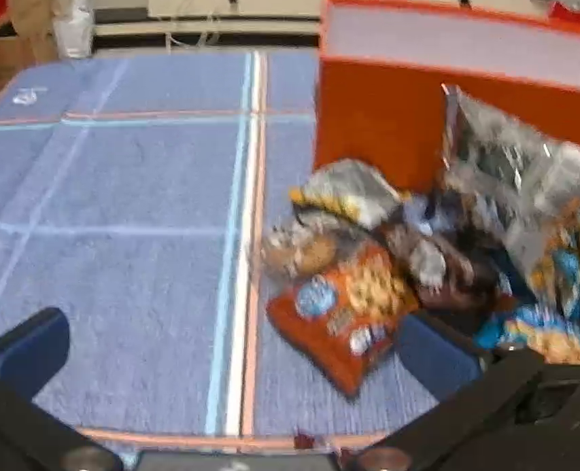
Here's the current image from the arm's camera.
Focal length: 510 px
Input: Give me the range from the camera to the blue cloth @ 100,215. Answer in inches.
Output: The depth is 13.9 inches.
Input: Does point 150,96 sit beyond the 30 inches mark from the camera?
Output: No
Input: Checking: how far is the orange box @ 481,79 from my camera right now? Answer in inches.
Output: About 12.0 inches.
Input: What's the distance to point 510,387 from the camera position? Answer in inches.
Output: Depth: 3.2 inches.
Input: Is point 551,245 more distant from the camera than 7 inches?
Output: Yes
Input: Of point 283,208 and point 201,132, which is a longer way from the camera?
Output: Point 201,132, I'd say.
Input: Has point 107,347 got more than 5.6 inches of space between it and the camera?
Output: Yes
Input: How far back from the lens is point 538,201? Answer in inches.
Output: It's 9.9 inches away.
